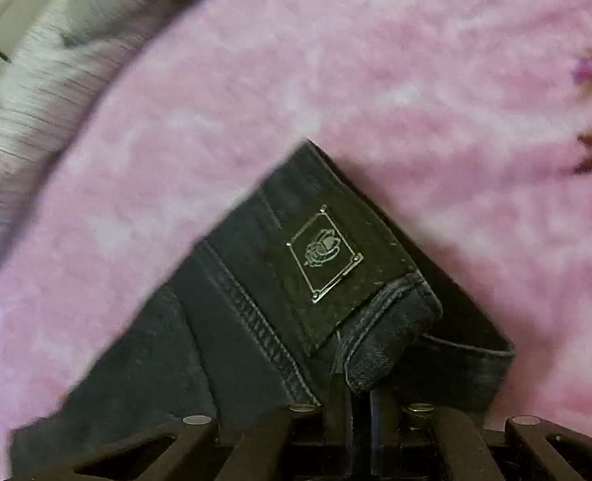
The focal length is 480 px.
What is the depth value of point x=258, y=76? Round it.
43 cm
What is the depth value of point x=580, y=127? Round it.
20 cm
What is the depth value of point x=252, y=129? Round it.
39 cm
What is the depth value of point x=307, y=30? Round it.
42 cm
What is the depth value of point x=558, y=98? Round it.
22 cm
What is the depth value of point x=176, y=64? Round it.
56 cm
